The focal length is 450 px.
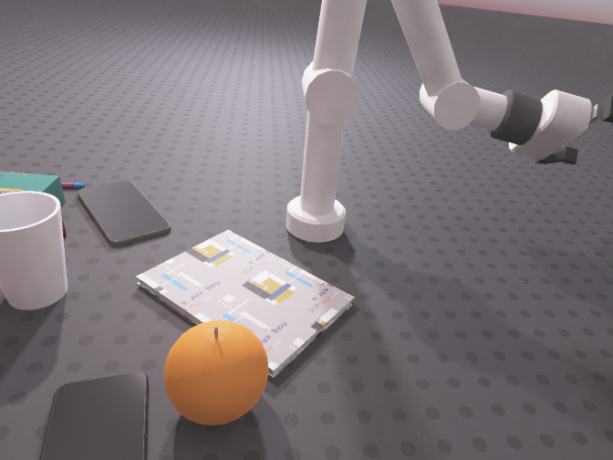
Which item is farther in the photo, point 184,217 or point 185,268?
point 184,217

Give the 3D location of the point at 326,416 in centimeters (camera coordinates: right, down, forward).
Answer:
(1.6, 15.6, 37.4)

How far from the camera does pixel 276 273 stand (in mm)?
516

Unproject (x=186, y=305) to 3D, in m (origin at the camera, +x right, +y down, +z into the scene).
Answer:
(-0.121, 0.076, 0.462)

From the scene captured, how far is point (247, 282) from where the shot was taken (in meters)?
0.499

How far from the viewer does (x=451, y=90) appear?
54.2 cm

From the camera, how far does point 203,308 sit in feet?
1.509

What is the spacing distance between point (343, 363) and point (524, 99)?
40.0cm

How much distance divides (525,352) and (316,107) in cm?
34.5

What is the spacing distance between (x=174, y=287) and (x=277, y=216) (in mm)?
203

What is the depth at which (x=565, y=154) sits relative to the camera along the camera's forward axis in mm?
629

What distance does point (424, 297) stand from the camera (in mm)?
516

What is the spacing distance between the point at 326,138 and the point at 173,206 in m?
0.250

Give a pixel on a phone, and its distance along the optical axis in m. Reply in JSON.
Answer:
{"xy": [123, 213], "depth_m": 0.604}

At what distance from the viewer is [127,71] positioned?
47.72 inches

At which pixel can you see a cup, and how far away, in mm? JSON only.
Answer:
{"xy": [24, 249], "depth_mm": 413}

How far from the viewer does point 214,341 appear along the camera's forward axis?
338mm

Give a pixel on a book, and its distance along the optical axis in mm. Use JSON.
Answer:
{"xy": [249, 294], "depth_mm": 482}

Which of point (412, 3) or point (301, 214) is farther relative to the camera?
point (301, 214)
